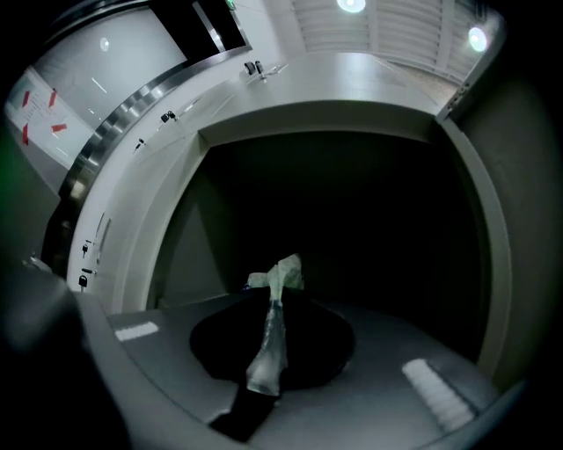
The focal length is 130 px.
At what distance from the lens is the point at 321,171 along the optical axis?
0.488 ft

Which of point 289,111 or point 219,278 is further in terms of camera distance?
point 219,278

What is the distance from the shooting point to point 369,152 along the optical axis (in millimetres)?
104

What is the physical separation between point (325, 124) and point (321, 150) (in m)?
0.030

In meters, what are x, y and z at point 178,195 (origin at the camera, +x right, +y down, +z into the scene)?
(-0.113, -0.030, 0.122)

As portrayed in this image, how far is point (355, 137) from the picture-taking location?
9.6 centimetres

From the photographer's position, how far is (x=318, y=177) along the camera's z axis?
159 mm

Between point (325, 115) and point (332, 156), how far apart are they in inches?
1.71

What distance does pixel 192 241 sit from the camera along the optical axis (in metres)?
0.153

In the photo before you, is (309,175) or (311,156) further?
(309,175)

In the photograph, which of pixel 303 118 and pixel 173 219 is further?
pixel 173 219

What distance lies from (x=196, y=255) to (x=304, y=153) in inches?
7.35

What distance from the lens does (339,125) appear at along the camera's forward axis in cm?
9.1

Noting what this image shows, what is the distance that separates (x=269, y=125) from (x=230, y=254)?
0.693ft

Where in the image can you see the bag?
(279, 274)

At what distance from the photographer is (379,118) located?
74mm

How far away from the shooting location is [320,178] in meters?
0.160

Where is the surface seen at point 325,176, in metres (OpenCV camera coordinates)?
(0.054, -0.058, 0.153)
